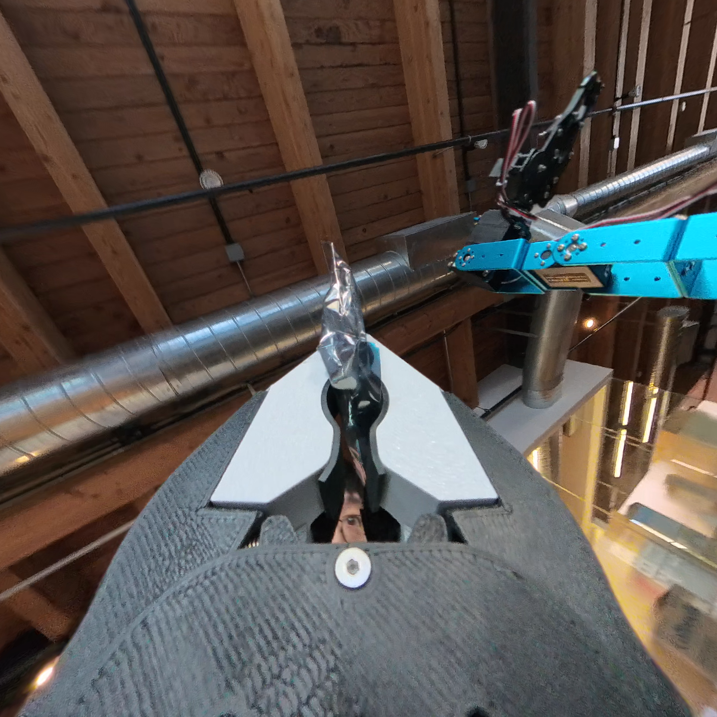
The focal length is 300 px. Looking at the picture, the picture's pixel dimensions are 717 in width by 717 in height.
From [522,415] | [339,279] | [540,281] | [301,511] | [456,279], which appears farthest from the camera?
[522,415]

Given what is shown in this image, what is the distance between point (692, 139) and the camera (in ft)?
14.39

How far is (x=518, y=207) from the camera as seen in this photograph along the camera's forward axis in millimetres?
278

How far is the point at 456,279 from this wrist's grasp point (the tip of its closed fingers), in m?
2.73

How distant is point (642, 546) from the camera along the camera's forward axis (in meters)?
1.98

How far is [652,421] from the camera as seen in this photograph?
2.95 m

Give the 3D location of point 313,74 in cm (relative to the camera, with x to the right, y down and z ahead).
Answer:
(-30.6, -192.8, 204.2)

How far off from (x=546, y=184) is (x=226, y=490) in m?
0.35

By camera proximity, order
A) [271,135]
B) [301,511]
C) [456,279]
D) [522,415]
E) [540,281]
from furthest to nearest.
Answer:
[522,415], [456,279], [271,135], [540,281], [301,511]

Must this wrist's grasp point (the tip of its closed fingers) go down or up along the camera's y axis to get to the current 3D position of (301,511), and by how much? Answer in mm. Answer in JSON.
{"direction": "down", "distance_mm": 48}

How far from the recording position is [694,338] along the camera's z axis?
4.77 metres

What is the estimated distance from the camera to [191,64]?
5.637ft

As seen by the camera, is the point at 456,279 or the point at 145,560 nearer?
the point at 145,560

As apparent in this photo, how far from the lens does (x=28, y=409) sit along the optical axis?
3.909 ft

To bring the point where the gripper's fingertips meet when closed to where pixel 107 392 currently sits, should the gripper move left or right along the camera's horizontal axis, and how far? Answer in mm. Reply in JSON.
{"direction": "left", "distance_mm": 1080}

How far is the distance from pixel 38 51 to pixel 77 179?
65.7 cm

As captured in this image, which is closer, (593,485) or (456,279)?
(456,279)

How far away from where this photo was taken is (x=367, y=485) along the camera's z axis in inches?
3.13

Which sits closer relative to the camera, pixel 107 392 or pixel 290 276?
pixel 107 392

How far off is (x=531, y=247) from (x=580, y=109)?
0.14m

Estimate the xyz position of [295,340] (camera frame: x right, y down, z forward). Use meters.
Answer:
(-0.358, -0.105, 1.709)

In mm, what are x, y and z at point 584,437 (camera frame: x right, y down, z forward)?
(2829, 994, 3770)

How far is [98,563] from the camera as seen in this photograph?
2.02 meters

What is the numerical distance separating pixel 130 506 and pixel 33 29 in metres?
2.53

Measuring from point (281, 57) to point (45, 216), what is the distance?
5.015ft

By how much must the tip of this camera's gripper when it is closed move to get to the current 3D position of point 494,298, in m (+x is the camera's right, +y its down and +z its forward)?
(1.228, -0.532, 2.564)

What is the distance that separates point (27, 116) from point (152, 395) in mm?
1283
